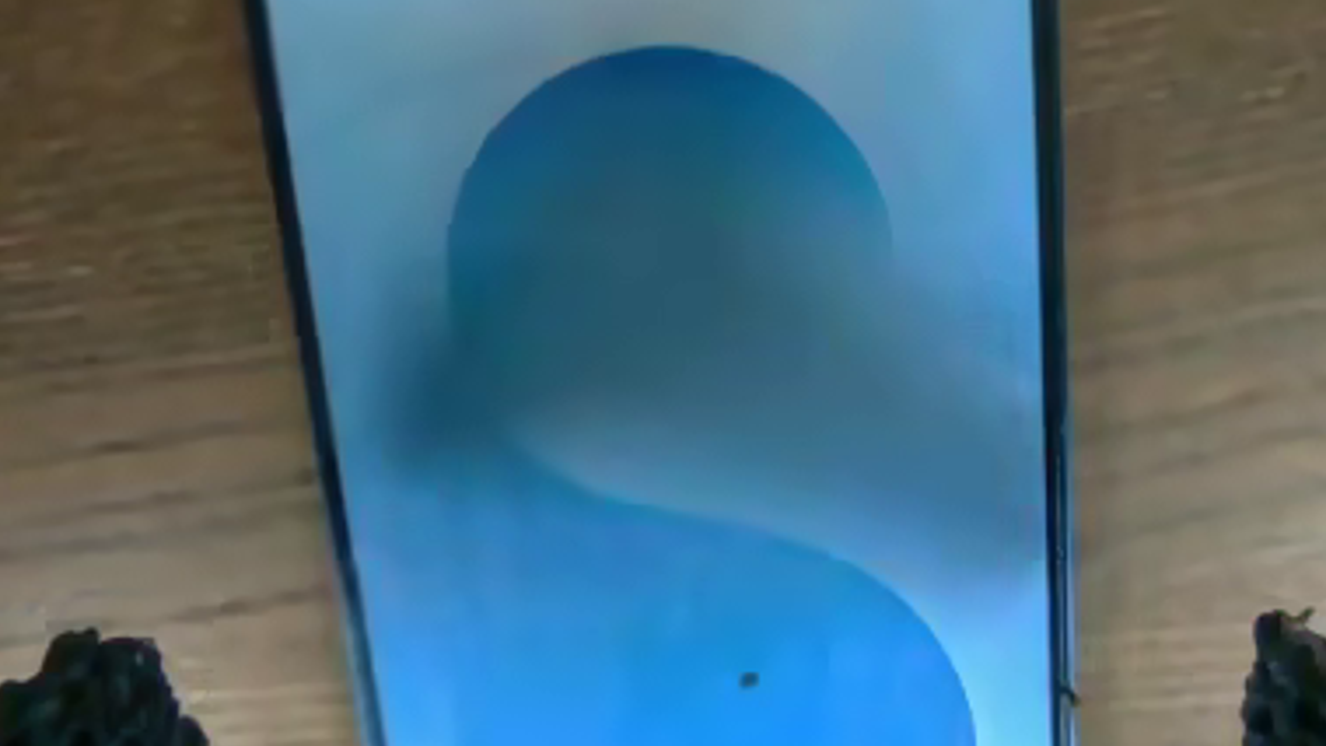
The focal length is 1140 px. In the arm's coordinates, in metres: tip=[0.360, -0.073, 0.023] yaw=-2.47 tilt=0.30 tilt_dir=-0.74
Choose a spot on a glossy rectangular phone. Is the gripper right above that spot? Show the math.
Glossy rectangular phone: at (663, 295)
Spot straight below the gripper: (721, 579)
Gap right in the picture ≈ -0.006 m
Gap up in the picture ≈ 0.029 m
Picture right, in the arm's axes = (cos(yaw), sin(yaw)) = (cos(-2.47), sin(-2.47)) = (-0.783, -0.622)
Picture up, in the arm's axes = (-sin(yaw), cos(yaw)) = (0.622, -0.783)
Move = gap right * picture right + gap up * picture up = -0.006 * (-0.783, -0.622) + 0.029 * (0.622, -0.783) = (0.023, -0.019) m
Target = tip + move = (0.360, -0.073) + (0.023, -0.019) = (0.383, -0.092) m
Distance to move = sqrt(0.023^2 + (-0.019)^2) = 0.030 m
Lined up (within 0.02 m)? 0.030 >= 0.02, so no
